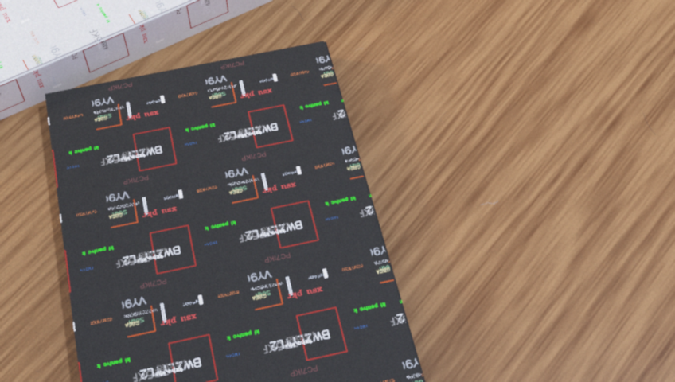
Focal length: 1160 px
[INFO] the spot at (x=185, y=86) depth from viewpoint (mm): 555
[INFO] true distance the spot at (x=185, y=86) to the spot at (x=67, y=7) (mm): 72
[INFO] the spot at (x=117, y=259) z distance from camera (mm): 506
